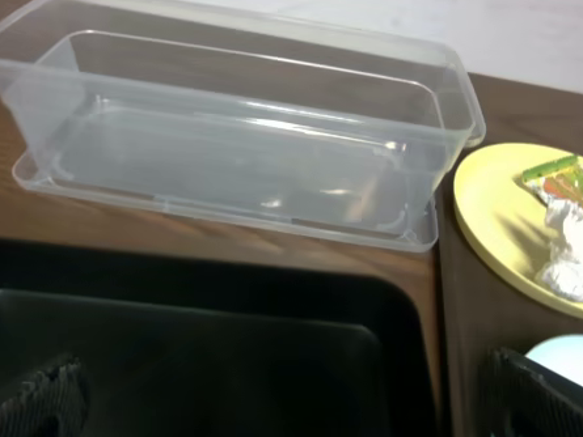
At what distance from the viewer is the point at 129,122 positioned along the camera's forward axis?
0.948ft

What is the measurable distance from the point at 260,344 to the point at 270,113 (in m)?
0.139

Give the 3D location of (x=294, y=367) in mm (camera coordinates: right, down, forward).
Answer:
(1, 86, 244)

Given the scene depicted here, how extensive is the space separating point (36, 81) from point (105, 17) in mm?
118

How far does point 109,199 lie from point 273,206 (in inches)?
4.86

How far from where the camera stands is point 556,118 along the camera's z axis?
1.576 ft

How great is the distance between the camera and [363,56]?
13.47 inches

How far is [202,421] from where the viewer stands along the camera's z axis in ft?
0.715

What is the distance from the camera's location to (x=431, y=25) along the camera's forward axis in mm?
510

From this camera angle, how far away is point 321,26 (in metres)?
0.332

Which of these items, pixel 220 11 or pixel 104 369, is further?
pixel 220 11

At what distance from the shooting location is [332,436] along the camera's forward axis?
8.69 inches

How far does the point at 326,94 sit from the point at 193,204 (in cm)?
15.0

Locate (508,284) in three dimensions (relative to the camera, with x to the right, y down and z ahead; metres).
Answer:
(0.155, 0.047, 0.305)

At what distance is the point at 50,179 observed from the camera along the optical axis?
321 millimetres

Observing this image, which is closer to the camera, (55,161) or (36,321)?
(36,321)

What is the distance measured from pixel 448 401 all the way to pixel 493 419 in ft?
0.544

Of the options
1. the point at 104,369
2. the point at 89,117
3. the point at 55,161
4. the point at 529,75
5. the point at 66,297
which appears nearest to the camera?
the point at 104,369

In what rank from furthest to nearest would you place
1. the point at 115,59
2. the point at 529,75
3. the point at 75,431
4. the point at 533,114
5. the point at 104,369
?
the point at 529,75 > the point at 533,114 > the point at 115,59 > the point at 104,369 > the point at 75,431

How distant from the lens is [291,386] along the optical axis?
0.775 ft

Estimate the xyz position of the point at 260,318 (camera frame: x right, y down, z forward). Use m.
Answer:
(-0.020, 0.062, 0.263)

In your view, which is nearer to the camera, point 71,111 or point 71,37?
point 71,111

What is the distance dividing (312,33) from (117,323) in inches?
10.08
